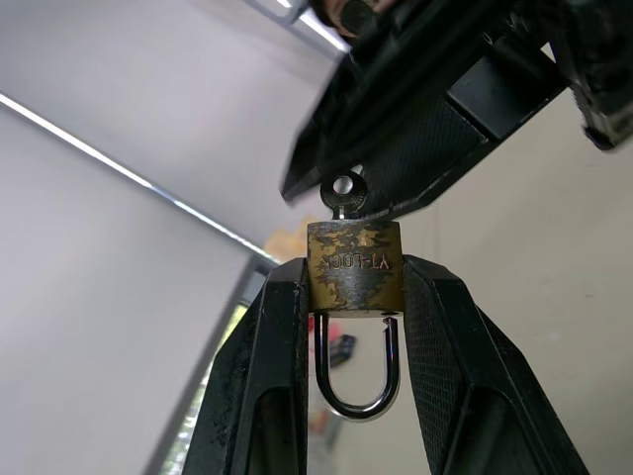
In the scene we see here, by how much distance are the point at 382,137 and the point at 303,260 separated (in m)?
0.037

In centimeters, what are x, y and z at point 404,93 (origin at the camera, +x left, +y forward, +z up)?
(-2.0, 8.7, 3.3)

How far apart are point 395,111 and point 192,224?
97.6cm

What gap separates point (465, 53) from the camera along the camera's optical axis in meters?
0.084

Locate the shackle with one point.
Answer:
(356, 370)

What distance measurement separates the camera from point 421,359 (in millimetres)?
80

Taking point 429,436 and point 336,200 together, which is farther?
point 336,200

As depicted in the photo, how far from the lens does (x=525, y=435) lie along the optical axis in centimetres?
5.4

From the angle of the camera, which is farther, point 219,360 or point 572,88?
point 572,88

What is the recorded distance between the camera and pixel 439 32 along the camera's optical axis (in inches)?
3.10

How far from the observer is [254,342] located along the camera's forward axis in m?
0.066

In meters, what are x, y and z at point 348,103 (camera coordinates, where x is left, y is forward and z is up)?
(-0.008, 0.091, 0.032)

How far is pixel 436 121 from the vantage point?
101 mm

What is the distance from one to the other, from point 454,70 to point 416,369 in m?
0.067

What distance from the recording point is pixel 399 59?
82 mm

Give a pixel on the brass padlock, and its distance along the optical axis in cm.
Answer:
(354, 265), 9.5 cm

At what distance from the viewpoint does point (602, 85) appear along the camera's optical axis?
0.261 feet

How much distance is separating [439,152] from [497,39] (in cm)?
2.9

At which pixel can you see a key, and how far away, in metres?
[344, 191], 0.110 metres
